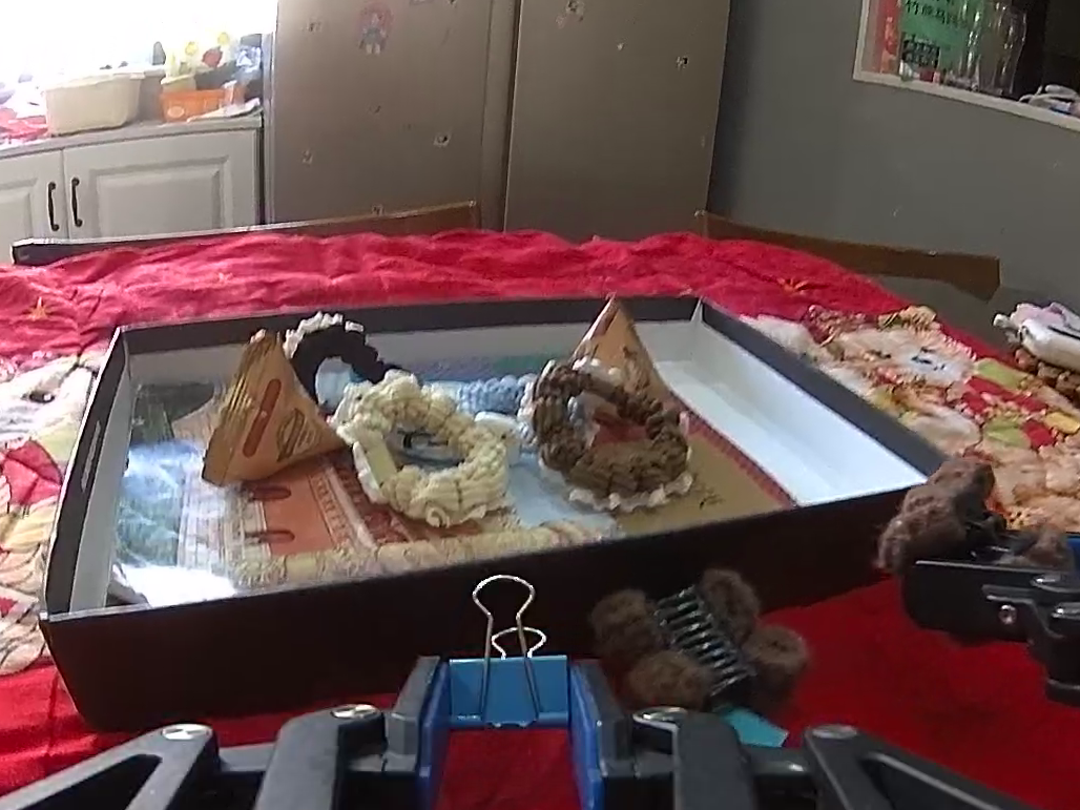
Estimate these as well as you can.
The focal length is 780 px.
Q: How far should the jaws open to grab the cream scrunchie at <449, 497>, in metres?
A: 0.07 m wide.
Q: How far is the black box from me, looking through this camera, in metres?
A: Depth: 0.19 m.
